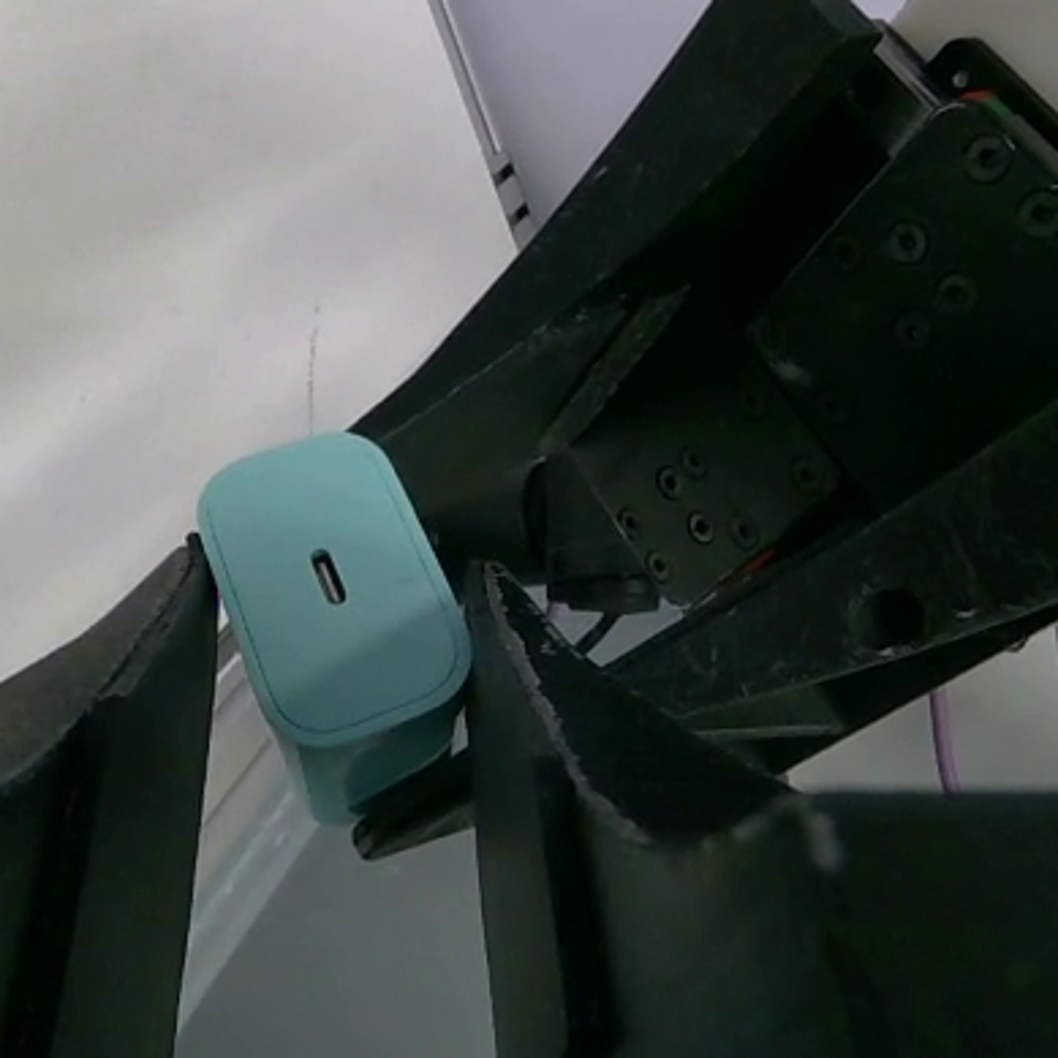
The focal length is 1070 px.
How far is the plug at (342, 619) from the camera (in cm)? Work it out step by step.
True span ≈ 4.8 cm
Opposite edges: (263, 451), (415, 774)
Span in the image = √((415 - 263)² + (774 - 451)²) = 357 px
Depth = focal length × true span / span in the image = 1070 × 4.8 / 357 = 14.4 cm
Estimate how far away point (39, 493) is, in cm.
37.2
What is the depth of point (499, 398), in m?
0.168
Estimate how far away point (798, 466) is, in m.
0.168
